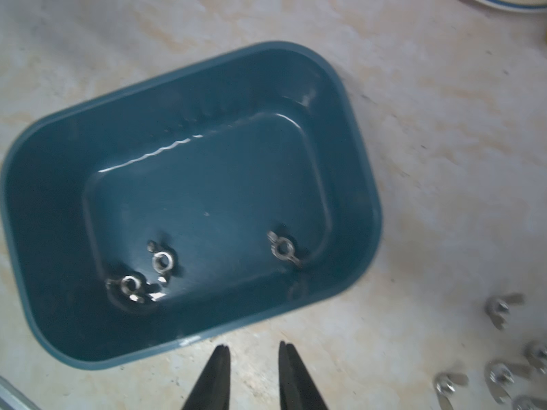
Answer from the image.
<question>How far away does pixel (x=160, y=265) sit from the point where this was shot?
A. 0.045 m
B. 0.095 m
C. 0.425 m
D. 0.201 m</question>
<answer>D</answer>
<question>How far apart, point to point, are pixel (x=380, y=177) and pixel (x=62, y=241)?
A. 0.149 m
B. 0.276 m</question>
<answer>B</answer>
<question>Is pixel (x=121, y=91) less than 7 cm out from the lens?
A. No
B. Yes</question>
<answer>A</answer>
